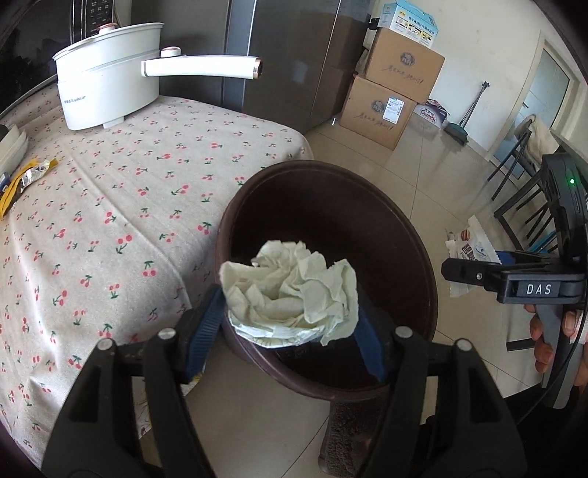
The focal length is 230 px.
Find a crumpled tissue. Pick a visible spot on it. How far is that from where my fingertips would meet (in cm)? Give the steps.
Where the fingertips would meet: at (283, 290), depth ≈ 13.1 cm
Crumpled tissue: at (292, 291), depth ≈ 10.0 cm
Forward = object depth − fingertip depth = 10.0 − 13.1 = -3.1 cm
Right of the fingertips ≈ 0.4 cm
Down from the fingertips ≈ -0.8 cm
Distance = √(forward² + right² + down²) = √((-3.1)² + 0.4² + (-0.8)²) = 3.2 cm
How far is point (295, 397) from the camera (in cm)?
35.6
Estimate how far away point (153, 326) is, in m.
0.146
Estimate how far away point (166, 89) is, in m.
0.501
